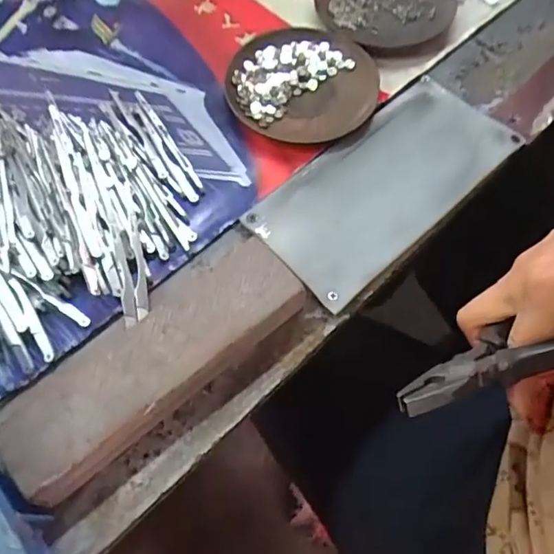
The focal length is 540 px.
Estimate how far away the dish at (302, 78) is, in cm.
40.4
